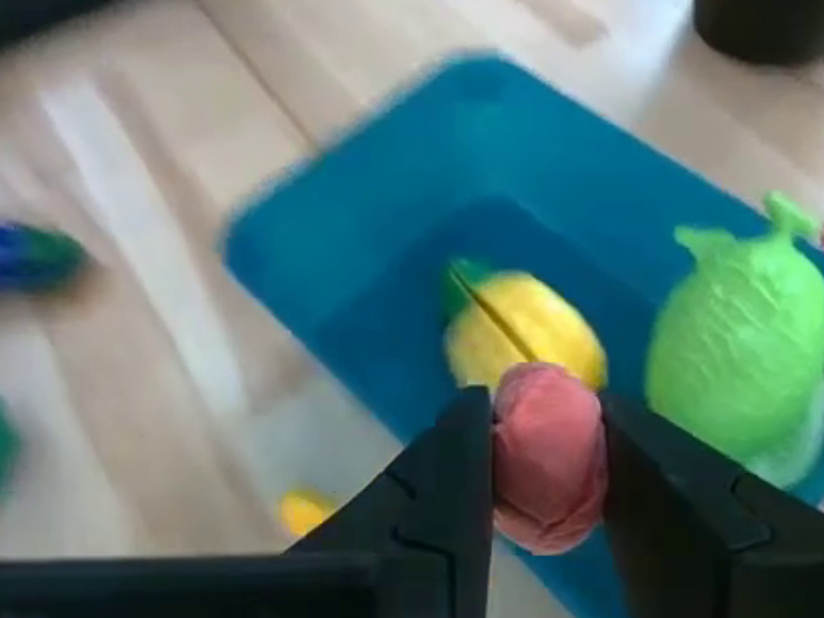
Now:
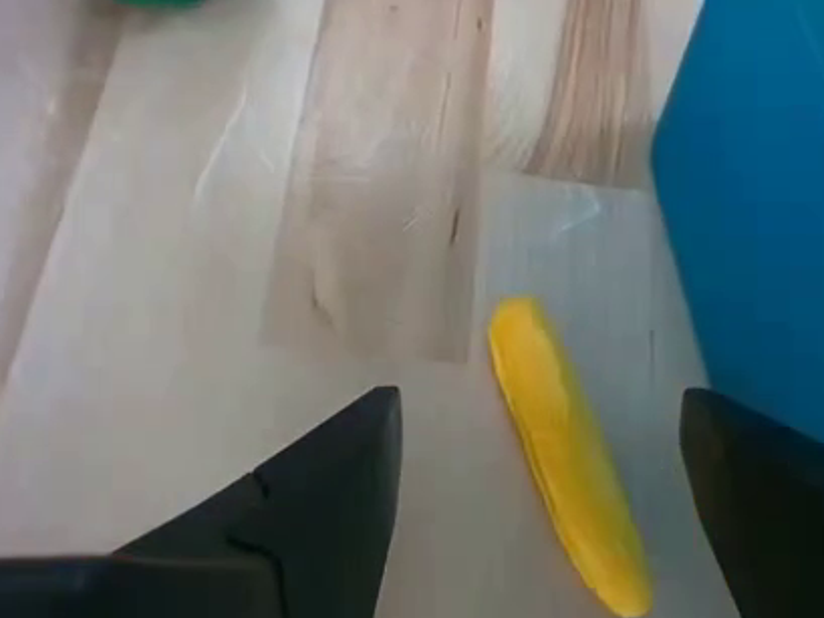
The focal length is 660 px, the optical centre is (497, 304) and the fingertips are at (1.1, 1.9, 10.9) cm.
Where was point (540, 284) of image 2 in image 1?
[300, 471]
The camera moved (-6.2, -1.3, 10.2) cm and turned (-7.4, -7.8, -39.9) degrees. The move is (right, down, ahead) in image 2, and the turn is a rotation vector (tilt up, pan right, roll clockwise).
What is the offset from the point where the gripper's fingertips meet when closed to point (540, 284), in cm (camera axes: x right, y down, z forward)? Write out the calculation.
In image 1: (300, 471)
Lens distortion: small
Corrected for the turn = (300, 471) rotated by (7.4, 7.8, 39.9) degrees = (360, 258)
Parallax in x = 360 - 540 = -180 px
Pixels from centre = 360 - 497 = -137 px
Depth = (focal length * move right - pixels from centre * move ahead) / parallax = (660 * (-6.2) - (-137) * 10.2) / (-180) = (-4092 - (-1397.4)) / (-180) = -2694.6 / (-180) = 15.0 cm
Right of the camera = (x - centre x) * depth / focal length = (540 - 497) * 15.0 / 660 = 1.0 cm
Down from the camera = (y - centre y) * depth / focal length = (284 - 304) * 15.0 / 660 = -0.5 cm
From the fingertips = (right, down, depth) - fingertips = (1.0, -0.5, 15.0) - (1.1, 1.9, 10.9) = (-0.1, -2.4, 4.1) cm
Between the fingers? no
